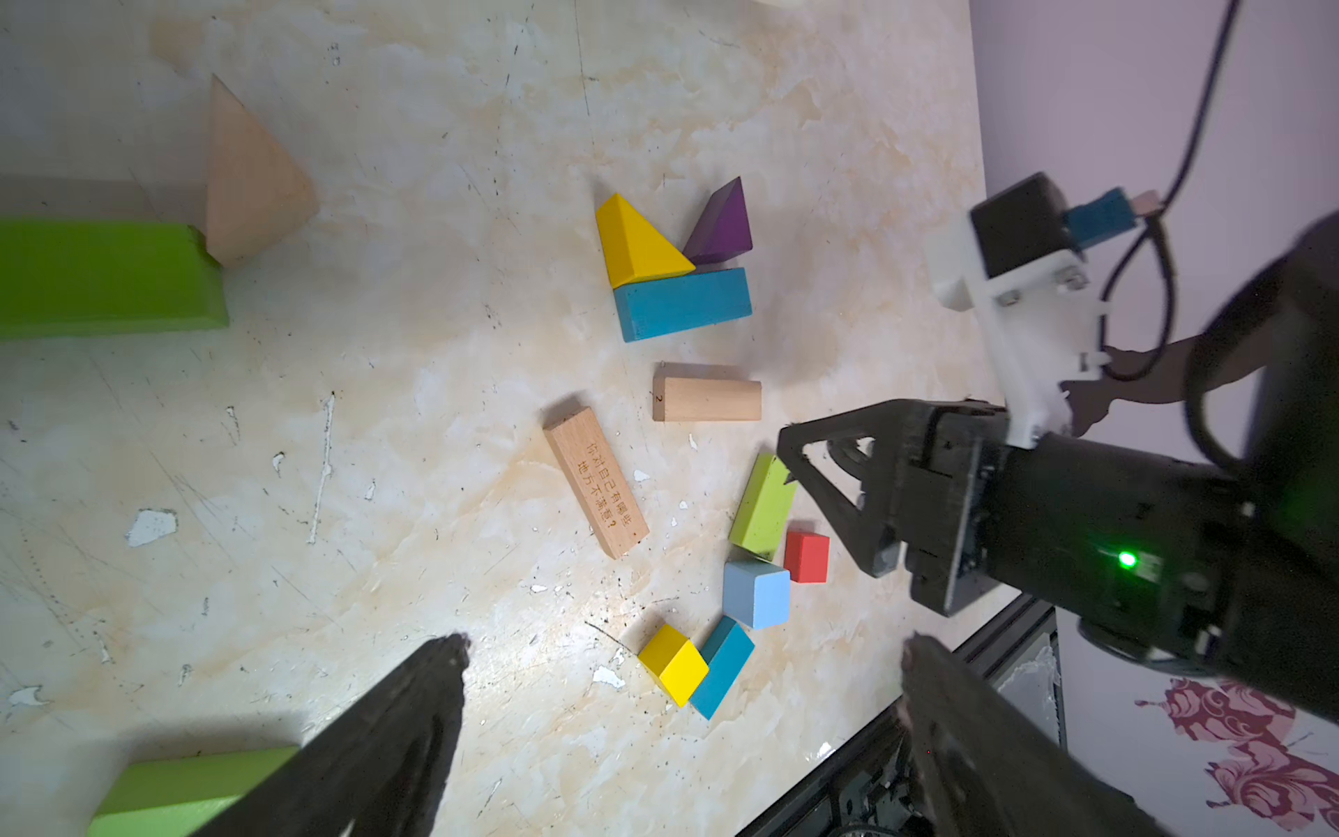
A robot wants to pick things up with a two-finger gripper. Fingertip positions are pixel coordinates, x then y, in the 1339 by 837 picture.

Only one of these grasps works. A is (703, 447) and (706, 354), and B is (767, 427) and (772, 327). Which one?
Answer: A

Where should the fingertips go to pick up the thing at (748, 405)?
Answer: [[704, 363], [704, 437]]

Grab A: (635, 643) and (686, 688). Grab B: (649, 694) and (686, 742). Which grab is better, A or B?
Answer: A

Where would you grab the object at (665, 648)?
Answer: [[639, 696], [692, 624]]

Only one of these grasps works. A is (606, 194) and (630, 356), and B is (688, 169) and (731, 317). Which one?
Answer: A

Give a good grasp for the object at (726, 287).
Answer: [[611, 190], [669, 349]]

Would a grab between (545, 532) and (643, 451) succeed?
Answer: Yes

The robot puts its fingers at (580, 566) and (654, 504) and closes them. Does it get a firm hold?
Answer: Yes

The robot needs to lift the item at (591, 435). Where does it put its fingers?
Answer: [[557, 508], [628, 458]]

